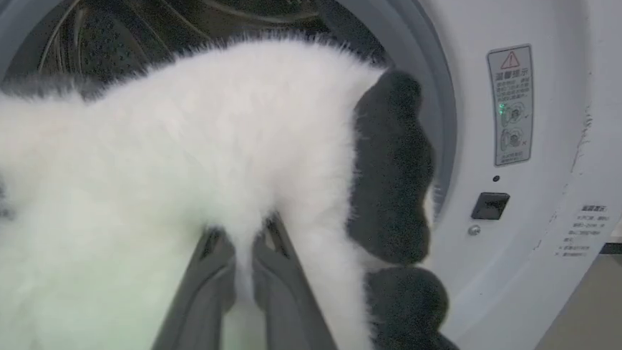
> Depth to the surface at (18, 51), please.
17.2 centimetres
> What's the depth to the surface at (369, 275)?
10.2 centimetres
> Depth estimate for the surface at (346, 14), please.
21.3 centimetres
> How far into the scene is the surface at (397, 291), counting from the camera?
9.8 centimetres
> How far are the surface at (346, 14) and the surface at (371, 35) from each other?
1.9 centimetres
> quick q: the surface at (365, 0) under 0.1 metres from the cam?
No
